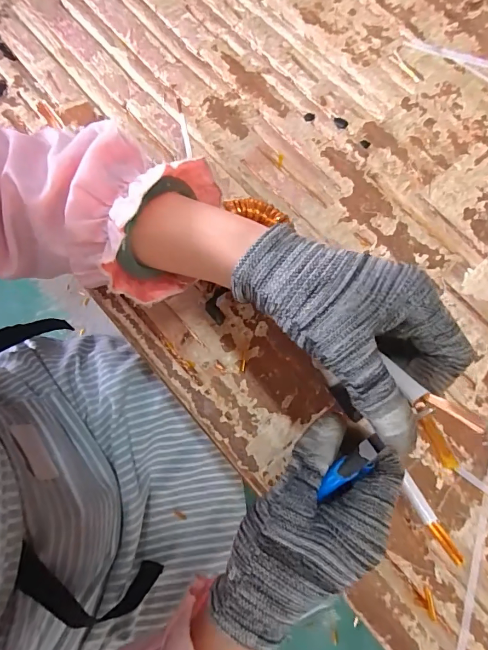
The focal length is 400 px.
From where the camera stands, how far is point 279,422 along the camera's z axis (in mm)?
321

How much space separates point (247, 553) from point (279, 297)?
0.445 ft

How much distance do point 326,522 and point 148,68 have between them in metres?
0.413

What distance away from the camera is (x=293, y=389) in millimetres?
326

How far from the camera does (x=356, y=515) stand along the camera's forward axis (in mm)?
220

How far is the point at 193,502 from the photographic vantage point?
0.455 metres

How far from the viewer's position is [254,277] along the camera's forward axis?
209mm

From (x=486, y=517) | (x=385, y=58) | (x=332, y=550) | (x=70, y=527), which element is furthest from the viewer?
(x=385, y=58)

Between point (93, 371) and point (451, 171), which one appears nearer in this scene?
point (451, 171)

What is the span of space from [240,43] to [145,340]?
0.309 metres

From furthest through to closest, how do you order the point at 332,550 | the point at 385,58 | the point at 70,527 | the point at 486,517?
1. the point at 385,58
2. the point at 70,527
3. the point at 486,517
4. the point at 332,550

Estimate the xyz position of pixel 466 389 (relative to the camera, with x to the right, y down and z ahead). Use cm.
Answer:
(17.8, 5.1, 33.7)

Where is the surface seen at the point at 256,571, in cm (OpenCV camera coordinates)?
(0.5, 12.6, 21.3)

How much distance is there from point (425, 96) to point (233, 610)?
0.446m

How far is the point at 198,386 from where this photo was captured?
0.323 metres

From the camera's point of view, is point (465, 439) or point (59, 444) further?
point (59, 444)

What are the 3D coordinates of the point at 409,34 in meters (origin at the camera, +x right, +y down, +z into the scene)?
(0.164, -0.293, 0.396)

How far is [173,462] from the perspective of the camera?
45.0 cm

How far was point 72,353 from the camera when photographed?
458mm

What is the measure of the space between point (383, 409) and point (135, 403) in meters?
0.315

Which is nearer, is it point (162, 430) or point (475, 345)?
point (475, 345)

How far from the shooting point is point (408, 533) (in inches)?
12.25

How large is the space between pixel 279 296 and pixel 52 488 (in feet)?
0.960
